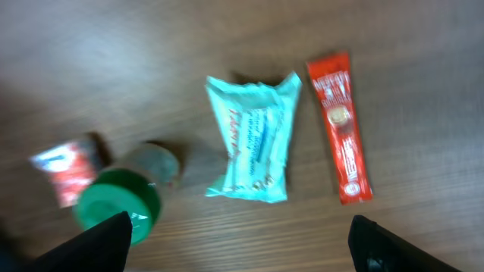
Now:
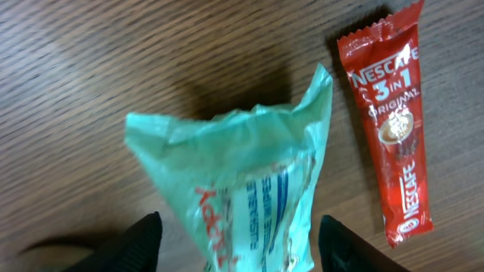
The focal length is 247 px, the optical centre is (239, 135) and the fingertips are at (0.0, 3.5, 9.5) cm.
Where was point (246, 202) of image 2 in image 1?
[248, 120]
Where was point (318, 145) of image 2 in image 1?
[286, 108]
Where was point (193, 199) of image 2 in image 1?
[227, 113]
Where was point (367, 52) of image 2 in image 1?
[322, 72]
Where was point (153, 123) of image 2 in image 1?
[217, 82]
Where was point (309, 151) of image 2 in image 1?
[280, 108]
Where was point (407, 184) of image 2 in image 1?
[347, 154]
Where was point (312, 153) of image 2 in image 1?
[282, 110]
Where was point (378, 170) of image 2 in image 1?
[330, 142]
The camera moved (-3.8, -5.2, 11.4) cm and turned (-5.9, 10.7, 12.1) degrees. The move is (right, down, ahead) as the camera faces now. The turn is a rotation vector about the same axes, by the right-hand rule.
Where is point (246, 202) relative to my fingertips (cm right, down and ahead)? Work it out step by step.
Match in image 1: (248, 120)
Lens distortion: small
Corrected for the turn = (248, 120) rotated by (5.9, -10.7, -12.1) degrees = (196, 97)
Shift in y = 97 - 202 = -105 px
Pixels from centre = 97 - 135 = -38 px
Depth = (focal length * move down - pixels from centre * move ahead) / shift = (247 * (-5.2) - (-38) * 11.4) / (-105) = (-1284.4 - (-433.2)) / (-105) = -851.2 / (-105) = 8.1 cm
Right of the camera = (x - centre x) * depth / focal length = (246 - 239) * 8.1 / 247 = 0.2 cm
Down from the camera = (y - centre y) * depth / focal length = (202 - 135) * 8.1 / 247 = 2.2 cm
From the fingertips = (right, down, depth) - fingertips = (0.2, 2.2, 8.1) - (0.0, 3.5, 9.5) = (0.2, -1.3, -1.4) cm
Between the fingers? maybe
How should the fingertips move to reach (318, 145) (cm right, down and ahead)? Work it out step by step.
Match in image 1: (286, 108)
Lens distortion: small
Corrected for the turn = (286, 108) rotated by (5.9, -10.7, -12.1) degrees = (231, 78)
Shift in x = 231 - 318 = -87 px
Pixels from centre = 231 - 239 = -8 px
Depth = (focal length * move right - pixels from centre * move ahead) / shift = (247 * (-3.8) - (-8) * 11.4) / (-87) = (-938.6 - (-91.2)) / (-87) = -847.4 / (-87) = 9.7 cm
Right of the camera = (x - centre x) * depth / focal length = (318 - 239) * 9.7 / 247 = 3.1 cm
Down from the camera = (y - centre y) * depth / focal length = (145 - 135) * 9.7 / 247 = 0.4 cm
From the fingertips = (right, down, depth) - fingertips = (3.1, 0.4, 9.7) - (0.0, 3.5, 9.5) = (3.1, -3.1, 0.2) cm
Between the fingers? no
